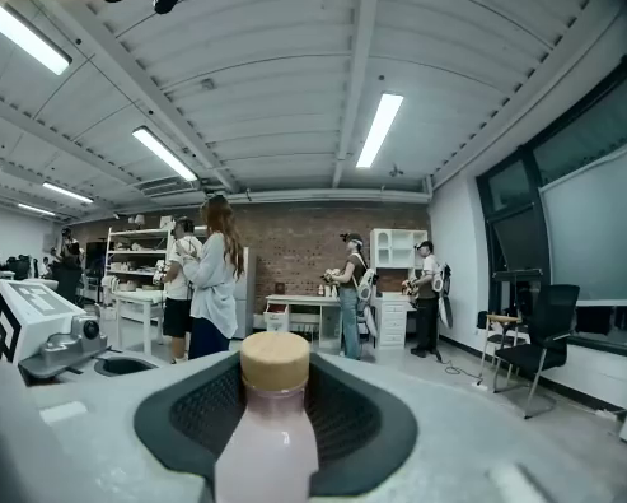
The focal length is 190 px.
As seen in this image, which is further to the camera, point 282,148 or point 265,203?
point 265,203

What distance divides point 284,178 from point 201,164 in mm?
1473

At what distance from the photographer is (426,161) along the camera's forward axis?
2.790 metres

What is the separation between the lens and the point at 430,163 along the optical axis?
2846 millimetres

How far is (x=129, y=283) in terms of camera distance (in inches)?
106.65

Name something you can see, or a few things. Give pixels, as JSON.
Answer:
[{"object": "bottle", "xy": [267, 451]}]

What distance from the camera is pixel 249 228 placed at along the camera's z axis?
140.12 inches

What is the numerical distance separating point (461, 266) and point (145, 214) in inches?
253.80

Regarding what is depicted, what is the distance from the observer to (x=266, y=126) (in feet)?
6.867

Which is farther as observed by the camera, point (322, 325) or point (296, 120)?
point (322, 325)

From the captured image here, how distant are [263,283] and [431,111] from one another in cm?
352.3

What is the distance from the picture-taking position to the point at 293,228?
11.620 ft

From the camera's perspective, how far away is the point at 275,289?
3382 millimetres

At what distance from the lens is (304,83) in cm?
153.7

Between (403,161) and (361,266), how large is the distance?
1.940 meters

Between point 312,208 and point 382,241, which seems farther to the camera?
point 312,208

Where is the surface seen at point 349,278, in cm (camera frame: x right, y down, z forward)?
(39.5, 29.2, 212.2)

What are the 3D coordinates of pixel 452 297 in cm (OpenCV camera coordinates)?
(223.2, 69.6, 277.6)
